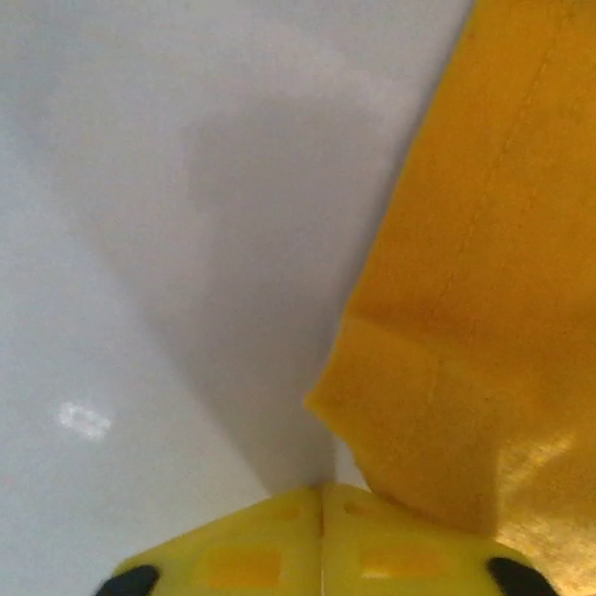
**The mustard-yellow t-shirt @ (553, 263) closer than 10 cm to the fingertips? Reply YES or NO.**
YES

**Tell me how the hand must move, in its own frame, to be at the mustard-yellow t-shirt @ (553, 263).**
right: 3.5 cm / up: 4.5 cm / forward: 0.6 cm

